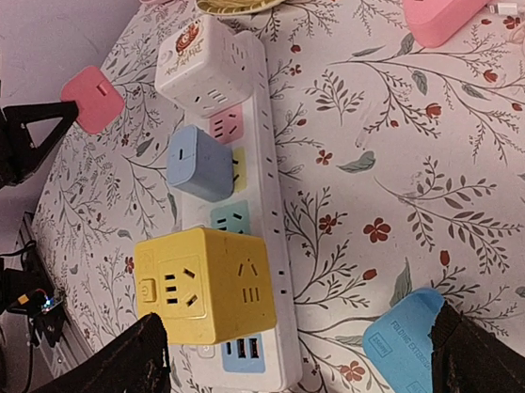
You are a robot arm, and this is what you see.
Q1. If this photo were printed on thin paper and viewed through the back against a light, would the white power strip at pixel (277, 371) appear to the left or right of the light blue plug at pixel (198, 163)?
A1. Left.

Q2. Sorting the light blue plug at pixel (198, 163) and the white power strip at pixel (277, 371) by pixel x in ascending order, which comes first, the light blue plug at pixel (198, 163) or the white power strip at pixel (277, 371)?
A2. The light blue plug.

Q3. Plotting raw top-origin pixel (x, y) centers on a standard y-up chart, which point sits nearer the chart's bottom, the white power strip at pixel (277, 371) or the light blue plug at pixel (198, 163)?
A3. The light blue plug.

